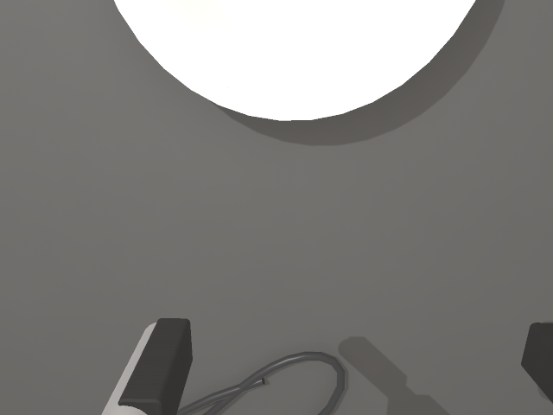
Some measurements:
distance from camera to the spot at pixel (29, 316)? Approximately 10 inches
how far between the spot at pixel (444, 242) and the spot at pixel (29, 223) Approximately 9 inches
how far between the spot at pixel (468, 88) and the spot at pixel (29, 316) Approximately 11 inches
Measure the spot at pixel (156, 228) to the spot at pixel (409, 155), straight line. Approximately 5 inches
